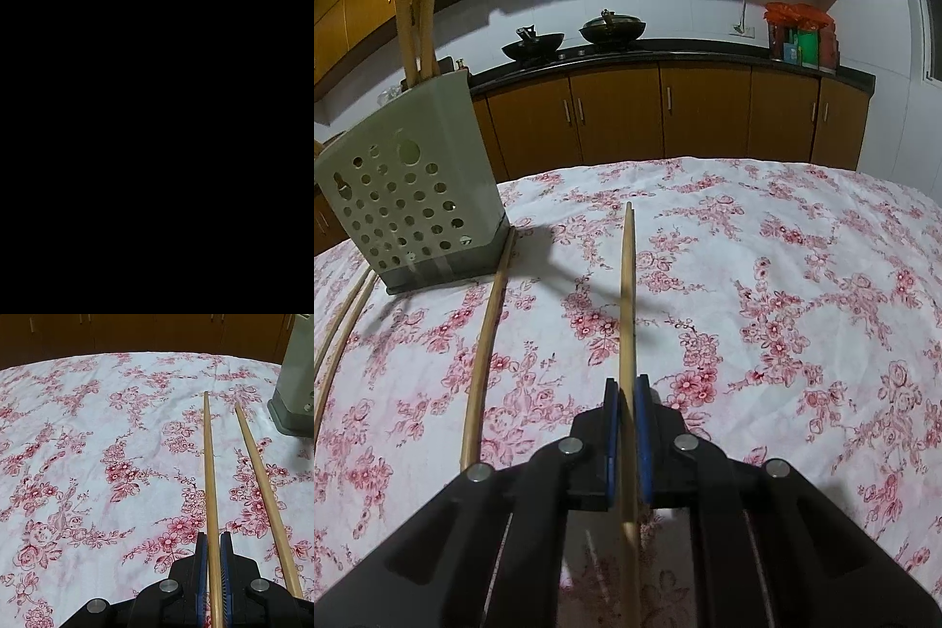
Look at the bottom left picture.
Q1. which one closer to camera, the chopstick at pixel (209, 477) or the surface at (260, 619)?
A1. The surface at (260, 619).

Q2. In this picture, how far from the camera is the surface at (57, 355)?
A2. Approx. 1.342 metres.

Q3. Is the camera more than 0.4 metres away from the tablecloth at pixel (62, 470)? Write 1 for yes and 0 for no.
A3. 0

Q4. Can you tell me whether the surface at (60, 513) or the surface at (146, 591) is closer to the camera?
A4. The surface at (146, 591).

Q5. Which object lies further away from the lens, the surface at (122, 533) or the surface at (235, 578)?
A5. The surface at (122, 533).

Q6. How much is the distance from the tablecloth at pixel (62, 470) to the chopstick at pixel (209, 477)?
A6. Approx. 0.111 metres.

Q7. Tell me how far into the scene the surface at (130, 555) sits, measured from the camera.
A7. Approx. 0.127 metres.

